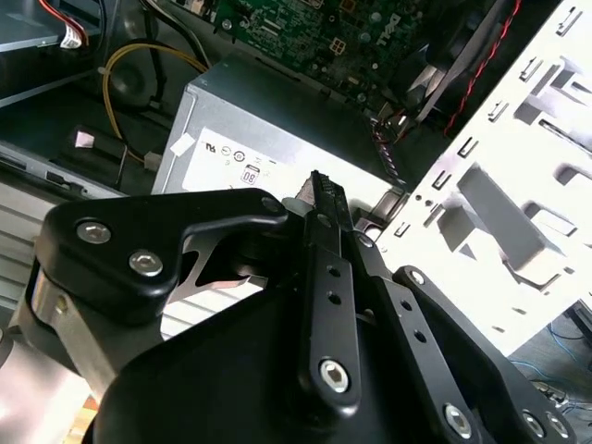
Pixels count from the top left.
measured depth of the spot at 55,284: 7.6 cm.
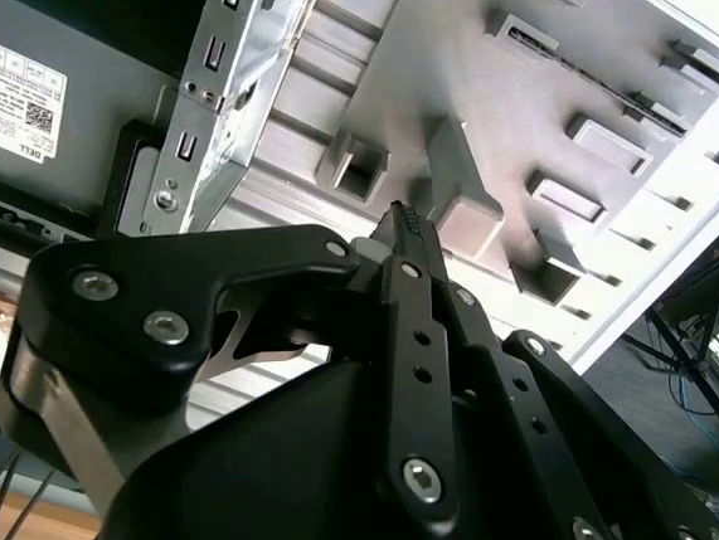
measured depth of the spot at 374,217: 39.5 cm.
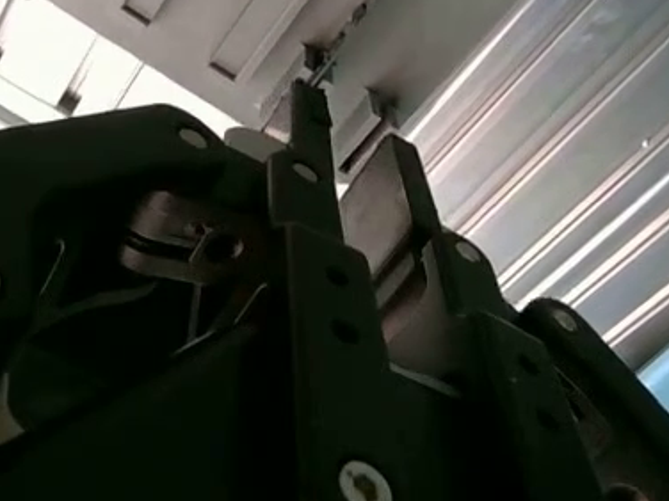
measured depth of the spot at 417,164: 15.8 cm.
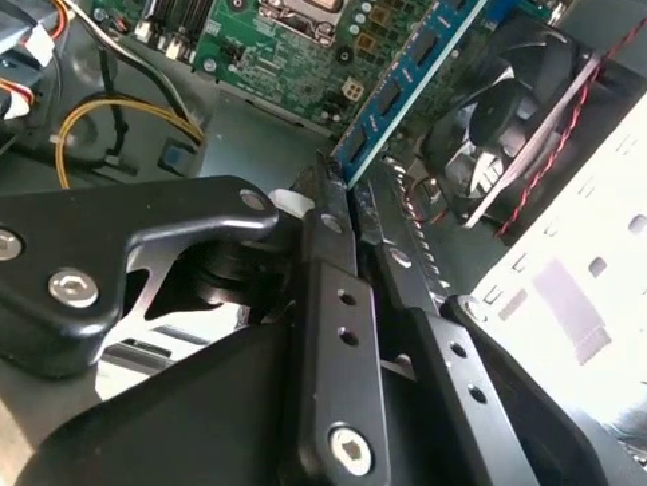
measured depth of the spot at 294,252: 11.7 cm.
